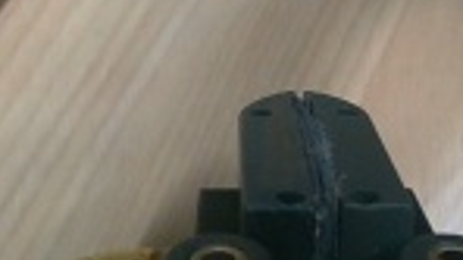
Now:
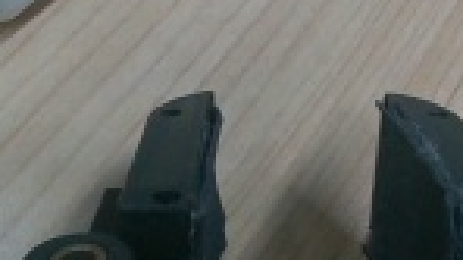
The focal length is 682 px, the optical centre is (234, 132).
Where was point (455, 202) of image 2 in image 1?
on the gripper
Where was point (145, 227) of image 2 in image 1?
on the gripper
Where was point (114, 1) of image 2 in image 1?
out of view
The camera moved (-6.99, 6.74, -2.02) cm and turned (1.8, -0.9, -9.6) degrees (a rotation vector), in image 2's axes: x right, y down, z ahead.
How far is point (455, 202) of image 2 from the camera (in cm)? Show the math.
Same point in image 1: it moves with the camera, so can't triangulate
Depth ≈ 7.2 cm
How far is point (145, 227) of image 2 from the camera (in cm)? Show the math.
Same point in image 1: it moves with the camera, so can't triangulate
Depth ≈ 7.2 cm
